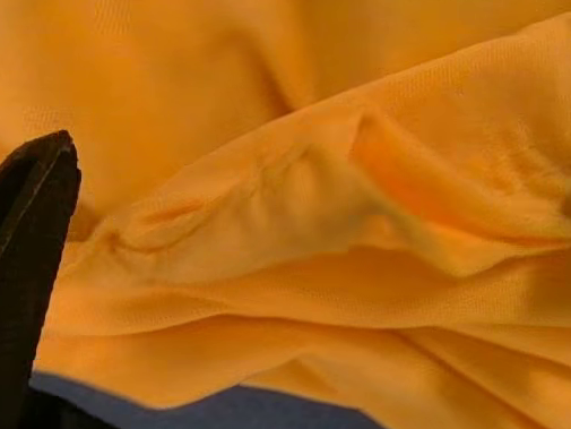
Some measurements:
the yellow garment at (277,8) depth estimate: 0.128 m
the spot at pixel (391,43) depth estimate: 0.127 m
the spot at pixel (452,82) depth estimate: 0.118 m
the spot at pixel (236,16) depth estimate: 0.129 m
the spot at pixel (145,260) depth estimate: 0.136 m
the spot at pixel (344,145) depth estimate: 0.118 m
